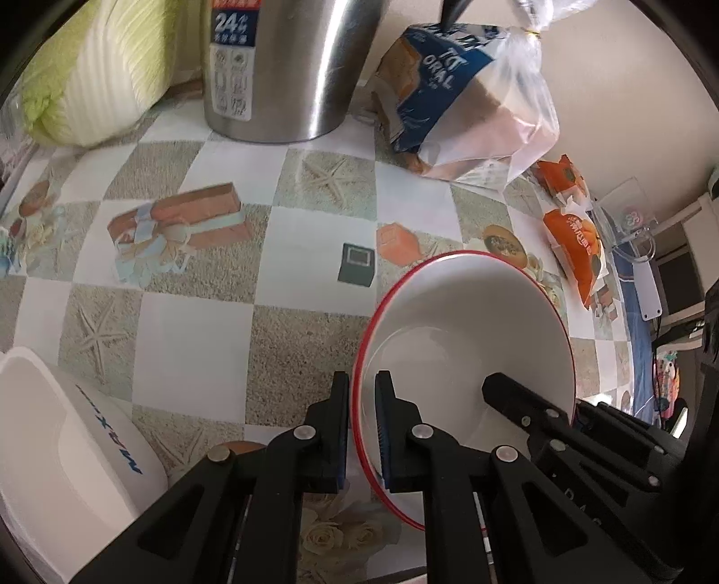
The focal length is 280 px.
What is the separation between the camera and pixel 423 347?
15.1 cm

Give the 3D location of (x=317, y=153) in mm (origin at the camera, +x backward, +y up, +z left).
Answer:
(-179, 114, 30)

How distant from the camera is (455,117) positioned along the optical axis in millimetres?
131

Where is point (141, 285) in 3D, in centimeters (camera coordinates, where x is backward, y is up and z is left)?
(-12.1, 1.3, 12.3)

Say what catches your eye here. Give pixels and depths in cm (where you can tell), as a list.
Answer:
- cabbage (89, 72)
- steel kettle (279, 68)
- bagged bread loaf (459, 103): 12.4 cm

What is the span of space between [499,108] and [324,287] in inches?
5.96

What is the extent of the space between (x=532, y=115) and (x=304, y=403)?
225 mm

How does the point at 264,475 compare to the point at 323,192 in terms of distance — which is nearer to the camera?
the point at 264,475

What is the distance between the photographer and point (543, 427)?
94 mm

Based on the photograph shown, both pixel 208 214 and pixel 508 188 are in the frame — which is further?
pixel 508 188

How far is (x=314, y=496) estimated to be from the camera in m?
0.120

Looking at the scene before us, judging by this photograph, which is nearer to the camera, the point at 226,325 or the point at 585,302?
the point at 226,325

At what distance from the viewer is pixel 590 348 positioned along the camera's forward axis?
0.219 metres

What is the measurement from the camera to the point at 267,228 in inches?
5.98

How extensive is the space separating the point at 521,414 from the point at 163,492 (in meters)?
0.191

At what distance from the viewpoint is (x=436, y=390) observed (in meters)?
0.149

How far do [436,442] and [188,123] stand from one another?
0.268m

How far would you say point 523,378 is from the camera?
13.0cm
